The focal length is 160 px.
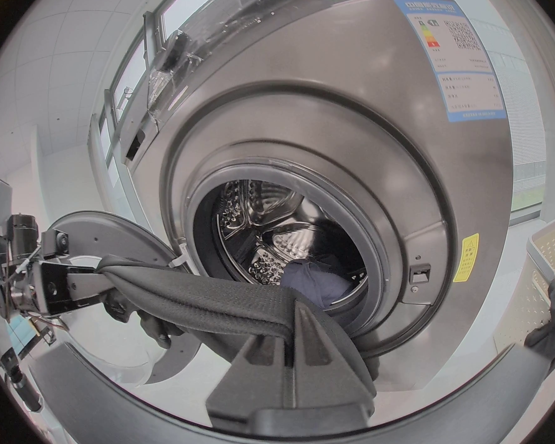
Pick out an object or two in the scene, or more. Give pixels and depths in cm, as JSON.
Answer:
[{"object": "drum", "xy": [293, 242], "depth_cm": 54.6}]

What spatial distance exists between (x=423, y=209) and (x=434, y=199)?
0.013m

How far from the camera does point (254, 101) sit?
126mm

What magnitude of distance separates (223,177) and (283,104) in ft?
0.329

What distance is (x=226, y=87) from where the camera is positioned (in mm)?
123

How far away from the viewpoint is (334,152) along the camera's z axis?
0.123 metres

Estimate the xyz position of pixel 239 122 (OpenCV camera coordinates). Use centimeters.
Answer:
(-3.9, -9.9, 14.5)

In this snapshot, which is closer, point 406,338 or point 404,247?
point 404,247

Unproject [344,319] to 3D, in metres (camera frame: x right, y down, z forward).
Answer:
(0.109, 0.163, 0.234)

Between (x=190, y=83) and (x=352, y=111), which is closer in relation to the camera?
(x=352, y=111)

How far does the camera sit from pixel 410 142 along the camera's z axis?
8.7 cm

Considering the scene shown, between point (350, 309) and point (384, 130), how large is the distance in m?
0.267

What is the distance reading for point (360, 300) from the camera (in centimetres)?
23.1

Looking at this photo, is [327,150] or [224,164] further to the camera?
[224,164]

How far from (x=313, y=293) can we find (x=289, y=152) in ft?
0.919

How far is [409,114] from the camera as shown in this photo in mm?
78

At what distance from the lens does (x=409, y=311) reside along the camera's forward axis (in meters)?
0.144

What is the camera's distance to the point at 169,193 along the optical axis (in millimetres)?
250
